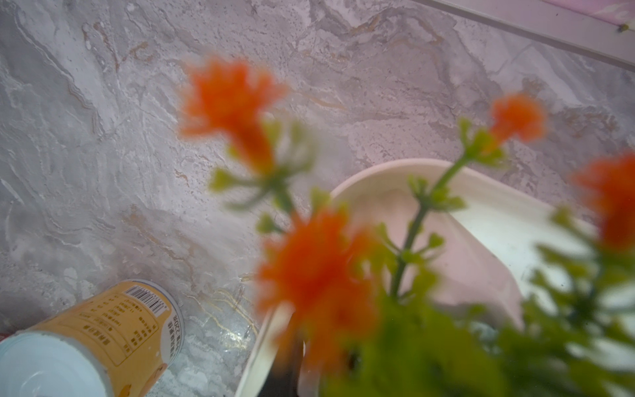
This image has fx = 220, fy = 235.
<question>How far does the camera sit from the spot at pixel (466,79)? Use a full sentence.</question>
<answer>The spot at pixel (466,79) sits 15.4cm from the camera.</answer>
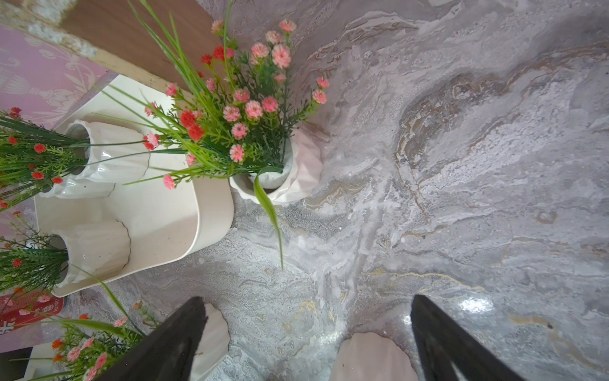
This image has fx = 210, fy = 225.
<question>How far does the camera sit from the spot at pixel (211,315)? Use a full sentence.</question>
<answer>The spot at pixel (211,315) sits 32.5cm from the camera.</answer>
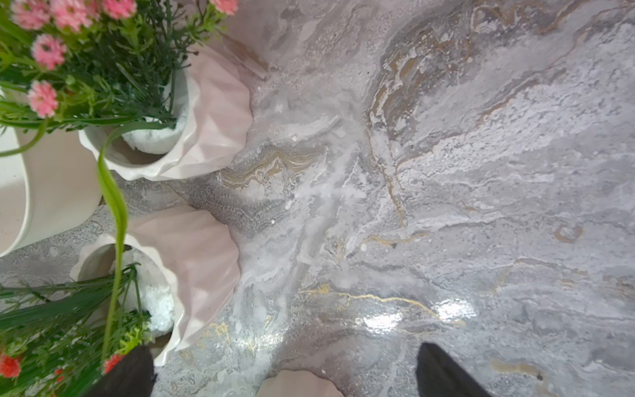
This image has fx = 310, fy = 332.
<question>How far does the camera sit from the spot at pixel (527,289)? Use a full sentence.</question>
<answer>The spot at pixel (527,289) sits 22.3cm from the camera.</answer>
